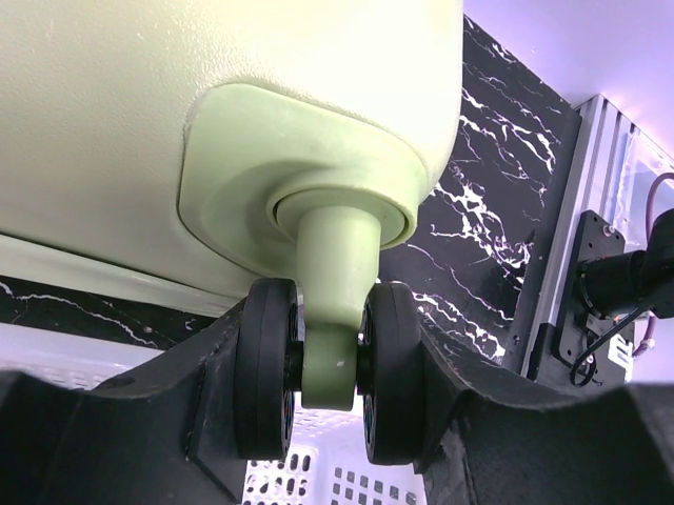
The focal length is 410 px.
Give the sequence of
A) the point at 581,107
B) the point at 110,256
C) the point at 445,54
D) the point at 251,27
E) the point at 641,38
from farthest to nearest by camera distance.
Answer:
the point at 581,107, the point at 641,38, the point at 110,256, the point at 445,54, the point at 251,27

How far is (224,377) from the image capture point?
77 mm

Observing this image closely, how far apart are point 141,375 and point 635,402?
7.1 centimetres

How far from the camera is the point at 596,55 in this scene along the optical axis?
55.6 cm

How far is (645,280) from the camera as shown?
1.264 feet

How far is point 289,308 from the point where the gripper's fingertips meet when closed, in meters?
0.041

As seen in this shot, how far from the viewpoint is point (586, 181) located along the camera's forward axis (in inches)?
20.66

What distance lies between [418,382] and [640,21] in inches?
25.44

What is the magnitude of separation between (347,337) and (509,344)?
354 millimetres

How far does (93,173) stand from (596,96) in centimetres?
68.9

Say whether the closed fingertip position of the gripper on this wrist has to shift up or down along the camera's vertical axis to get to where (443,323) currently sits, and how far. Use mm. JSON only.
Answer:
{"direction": "down", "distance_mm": 43}

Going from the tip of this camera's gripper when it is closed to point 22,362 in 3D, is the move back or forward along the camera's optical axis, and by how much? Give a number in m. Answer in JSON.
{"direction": "forward", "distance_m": 0.048}

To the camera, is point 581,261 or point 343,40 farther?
point 581,261

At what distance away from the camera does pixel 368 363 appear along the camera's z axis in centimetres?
11.0

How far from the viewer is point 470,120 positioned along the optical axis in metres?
0.470

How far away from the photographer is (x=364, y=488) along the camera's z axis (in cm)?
30.5

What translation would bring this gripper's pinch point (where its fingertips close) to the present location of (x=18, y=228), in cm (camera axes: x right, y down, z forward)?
(-12.2, -3.0, 0.8)

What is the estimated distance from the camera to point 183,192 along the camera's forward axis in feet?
0.409

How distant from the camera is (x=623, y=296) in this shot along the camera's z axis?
41.2cm

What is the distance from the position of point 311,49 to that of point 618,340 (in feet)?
1.679

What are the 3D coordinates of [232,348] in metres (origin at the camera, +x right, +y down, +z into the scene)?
(-0.024, 0.021, 0.093)

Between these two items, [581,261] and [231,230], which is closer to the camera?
[231,230]

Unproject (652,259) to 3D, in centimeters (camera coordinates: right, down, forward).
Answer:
(29.3, 0.3, 37.9)

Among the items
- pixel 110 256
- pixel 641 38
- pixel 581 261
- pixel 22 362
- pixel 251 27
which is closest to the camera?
pixel 251 27

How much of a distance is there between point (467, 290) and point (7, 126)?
0.371 metres

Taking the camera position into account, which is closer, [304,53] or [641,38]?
[304,53]

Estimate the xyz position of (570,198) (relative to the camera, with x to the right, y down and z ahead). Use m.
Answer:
(0.288, -0.072, 0.507)
